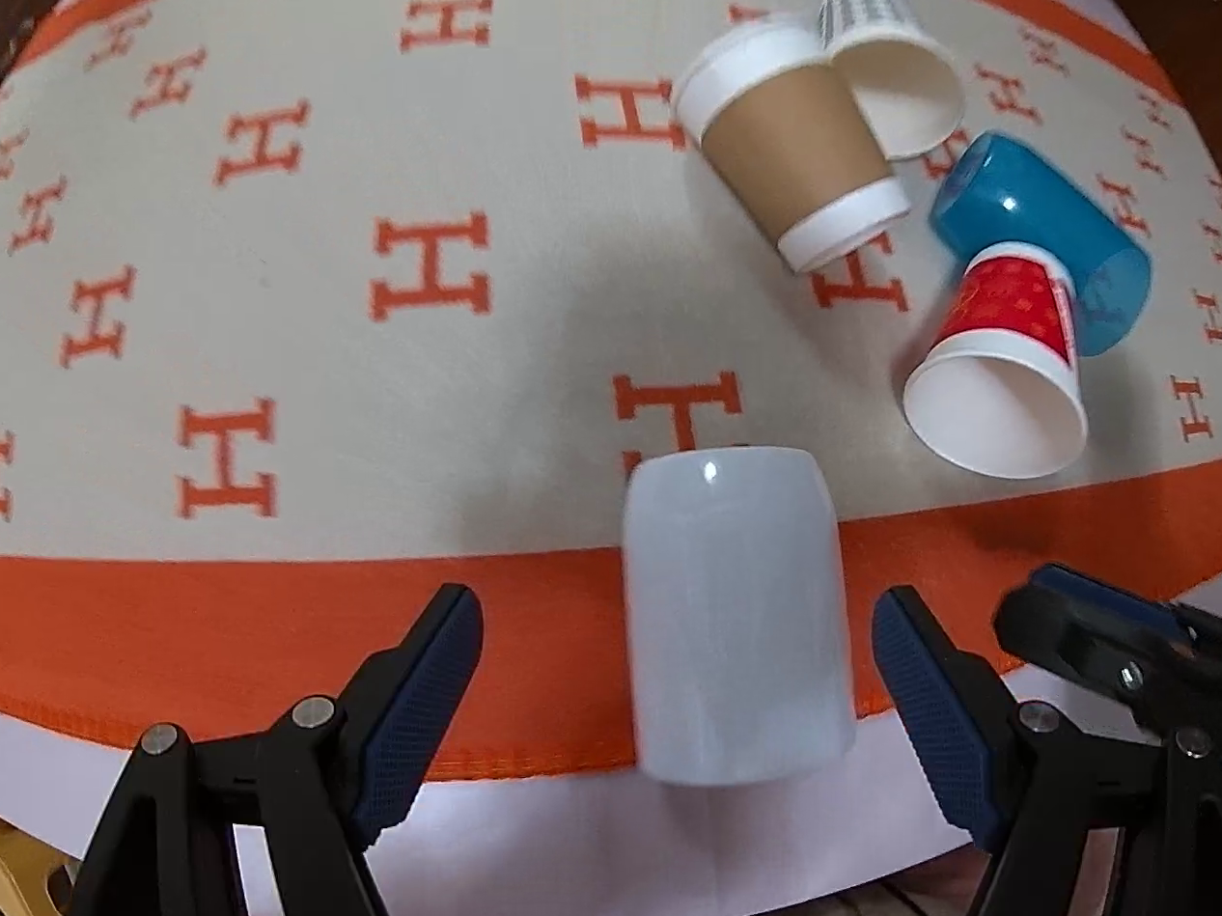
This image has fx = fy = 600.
Q1. Should the white cup near (734,574) go down or up in the frame in order to reach the brown sleeved paper cup near (782,129)?
[A] up
[B] down
A1. A

Q2. Is the white cup near (734,574) wider than a width of 0.04 m?
[A] Yes
[B] No
A2. A

